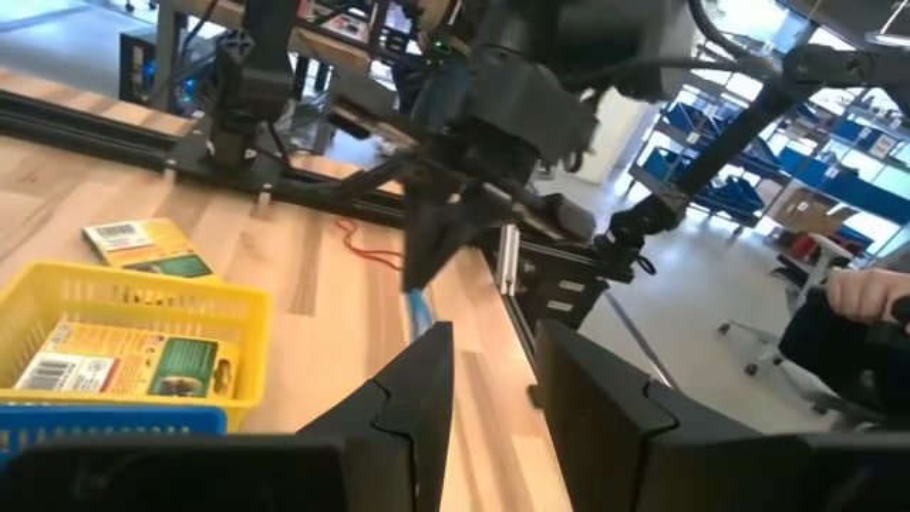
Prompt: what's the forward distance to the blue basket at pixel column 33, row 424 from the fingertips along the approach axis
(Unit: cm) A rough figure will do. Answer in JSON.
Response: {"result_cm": 9}

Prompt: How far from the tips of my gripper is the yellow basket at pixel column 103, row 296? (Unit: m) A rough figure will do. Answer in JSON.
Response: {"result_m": 0.34}

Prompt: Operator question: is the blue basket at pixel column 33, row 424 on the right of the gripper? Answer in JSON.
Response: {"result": false}

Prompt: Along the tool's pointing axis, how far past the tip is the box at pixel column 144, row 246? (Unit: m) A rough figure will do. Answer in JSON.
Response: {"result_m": 0.30}

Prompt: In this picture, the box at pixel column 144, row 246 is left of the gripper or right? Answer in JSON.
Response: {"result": "left"}

